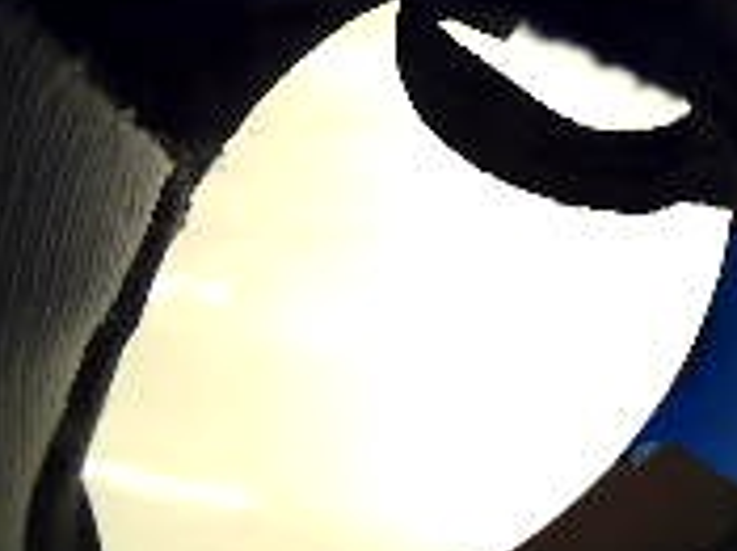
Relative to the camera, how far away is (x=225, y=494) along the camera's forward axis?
140 mm

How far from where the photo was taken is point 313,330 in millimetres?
150

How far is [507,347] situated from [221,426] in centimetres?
15.3

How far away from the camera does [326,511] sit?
0.141m

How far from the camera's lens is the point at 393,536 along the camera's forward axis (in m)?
0.140

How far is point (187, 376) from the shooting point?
0.145 meters

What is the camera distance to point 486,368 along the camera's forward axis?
0.152 m

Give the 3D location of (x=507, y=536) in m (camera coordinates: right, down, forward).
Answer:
(0.076, 0.159, 0.139)

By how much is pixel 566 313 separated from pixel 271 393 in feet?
0.537

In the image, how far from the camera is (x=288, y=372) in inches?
5.87

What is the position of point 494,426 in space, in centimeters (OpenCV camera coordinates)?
(6.5, 8.2, 14.8)

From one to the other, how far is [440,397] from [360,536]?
92mm

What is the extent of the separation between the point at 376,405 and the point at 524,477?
9.9 centimetres

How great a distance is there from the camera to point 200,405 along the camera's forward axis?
0.145 m

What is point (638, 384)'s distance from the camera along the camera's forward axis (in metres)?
0.152

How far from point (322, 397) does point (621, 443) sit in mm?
197

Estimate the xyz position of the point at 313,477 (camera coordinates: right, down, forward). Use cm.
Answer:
(-3.3, 10.0, 14.4)

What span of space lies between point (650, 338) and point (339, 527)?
0.231 m
